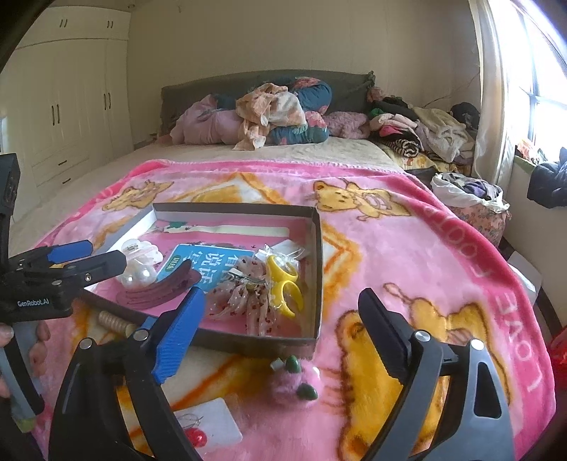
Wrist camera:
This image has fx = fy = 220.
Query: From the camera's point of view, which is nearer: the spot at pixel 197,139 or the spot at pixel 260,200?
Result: spot at pixel 260,200
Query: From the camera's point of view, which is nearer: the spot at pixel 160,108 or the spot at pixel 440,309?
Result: spot at pixel 440,309
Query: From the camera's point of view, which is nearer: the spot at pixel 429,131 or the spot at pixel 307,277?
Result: spot at pixel 307,277
